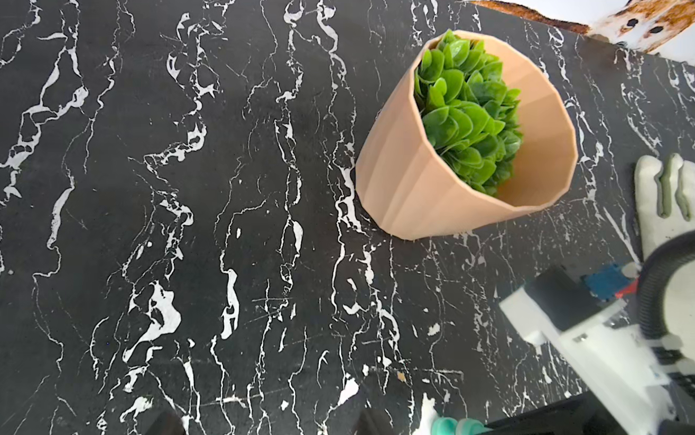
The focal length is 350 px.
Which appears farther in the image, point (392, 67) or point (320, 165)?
point (392, 67)

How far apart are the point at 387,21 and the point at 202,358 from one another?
0.408 meters

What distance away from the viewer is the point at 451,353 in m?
0.340

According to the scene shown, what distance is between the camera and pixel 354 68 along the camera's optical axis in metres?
0.406

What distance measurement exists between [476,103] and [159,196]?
0.244m

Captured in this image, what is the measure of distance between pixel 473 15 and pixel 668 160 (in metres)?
0.295

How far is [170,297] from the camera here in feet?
0.825

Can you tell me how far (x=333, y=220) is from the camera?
334mm

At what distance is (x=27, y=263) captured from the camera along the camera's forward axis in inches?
8.47

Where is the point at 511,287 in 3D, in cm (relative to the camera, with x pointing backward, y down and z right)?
(-39.4, 6.6, 15.6)

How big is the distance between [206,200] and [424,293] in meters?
0.214

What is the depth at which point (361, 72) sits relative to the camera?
1.338 feet

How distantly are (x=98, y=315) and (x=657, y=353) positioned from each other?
330 millimetres

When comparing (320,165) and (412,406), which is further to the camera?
(320,165)

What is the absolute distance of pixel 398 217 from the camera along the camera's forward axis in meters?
0.309

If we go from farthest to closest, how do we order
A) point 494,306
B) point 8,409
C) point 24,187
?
point 494,306 → point 24,187 → point 8,409

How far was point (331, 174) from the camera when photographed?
0.349 m

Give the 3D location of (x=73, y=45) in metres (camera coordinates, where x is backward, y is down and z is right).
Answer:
(-0.279, -0.146, -0.245)

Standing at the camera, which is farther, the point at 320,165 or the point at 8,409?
the point at 320,165

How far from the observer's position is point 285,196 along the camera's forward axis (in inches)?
12.62

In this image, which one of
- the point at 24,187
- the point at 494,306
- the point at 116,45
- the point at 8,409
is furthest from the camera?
the point at 494,306

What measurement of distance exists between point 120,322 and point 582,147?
0.553 m

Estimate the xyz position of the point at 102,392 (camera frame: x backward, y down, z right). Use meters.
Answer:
(-0.213, 0.114, -0.169)
